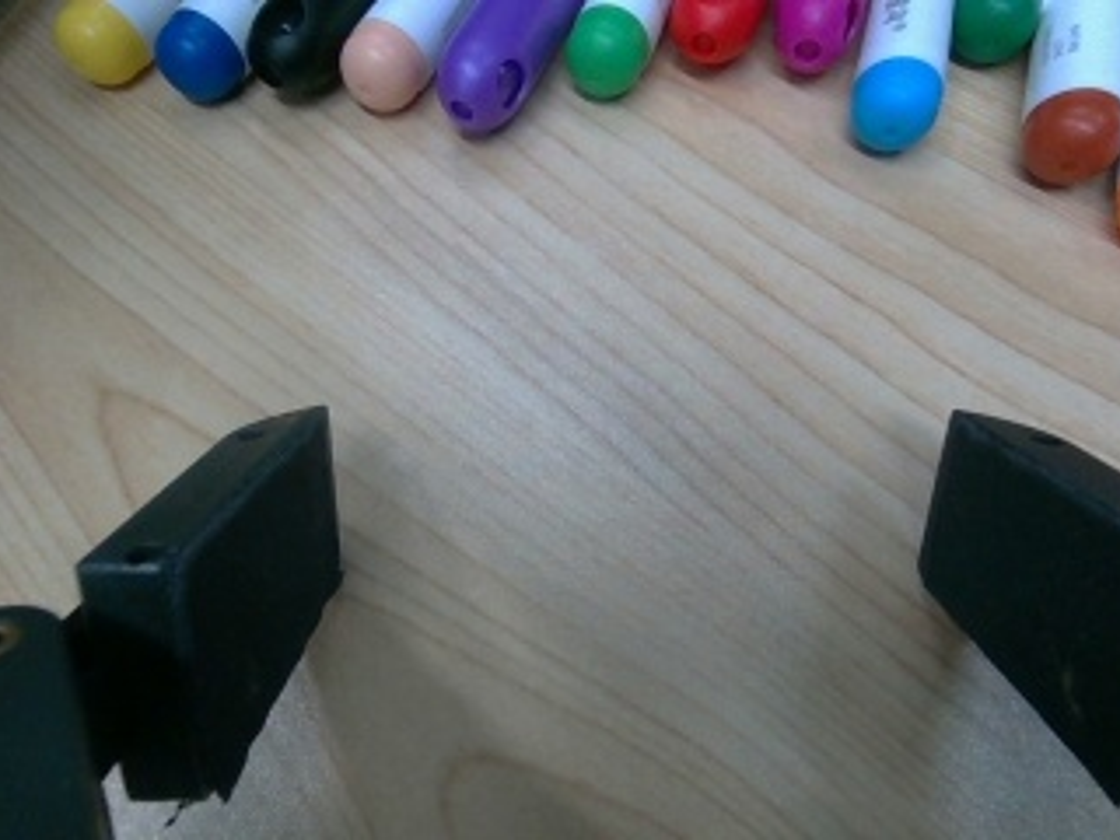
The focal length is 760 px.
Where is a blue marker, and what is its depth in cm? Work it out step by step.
Position in the image: (925, 43)
Edge pixels: (859, 69), (943, 80)
Apparent size = sqrt((943 - 859)^2 + (80 - 69)^2) = 85 px
True size ≈ 1.4 cm
Depth = focal length * true size / apparent size = 760 * 1.4 / 85 = 12.5 cm
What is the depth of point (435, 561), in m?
0.103
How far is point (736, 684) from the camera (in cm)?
9.5
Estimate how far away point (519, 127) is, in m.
0.141
